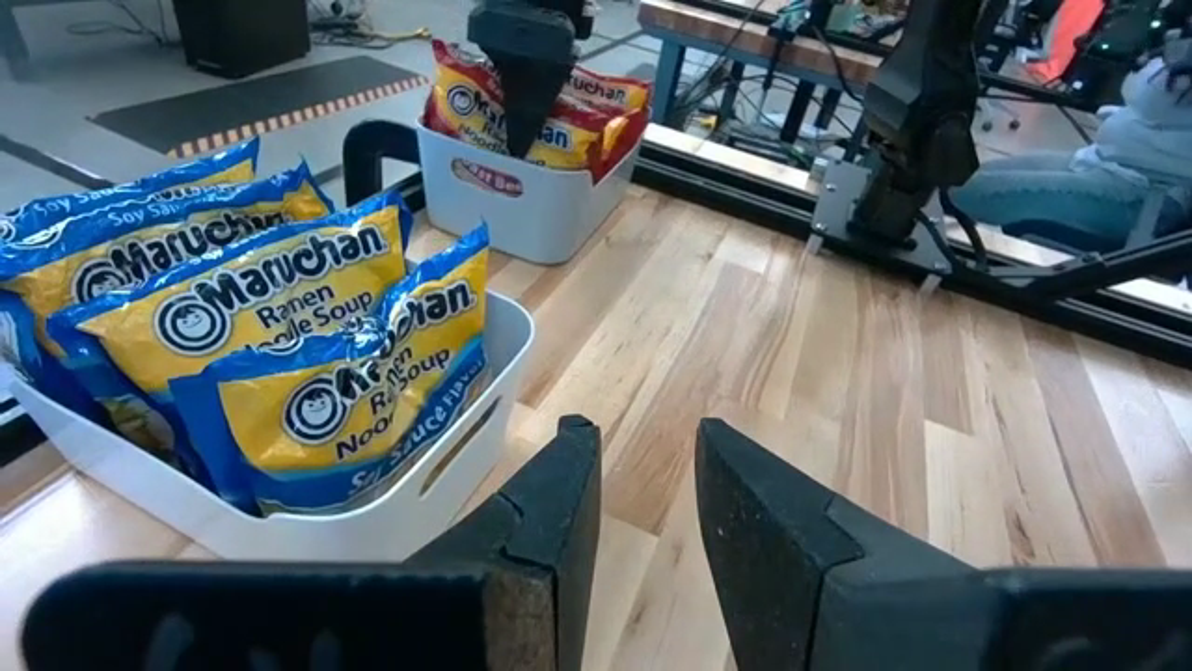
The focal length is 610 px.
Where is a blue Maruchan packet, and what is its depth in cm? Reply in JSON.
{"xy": [311, 412], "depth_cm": 19.6}
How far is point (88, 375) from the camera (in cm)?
21.5
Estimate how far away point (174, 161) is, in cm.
215.8
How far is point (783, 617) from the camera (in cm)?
7.0
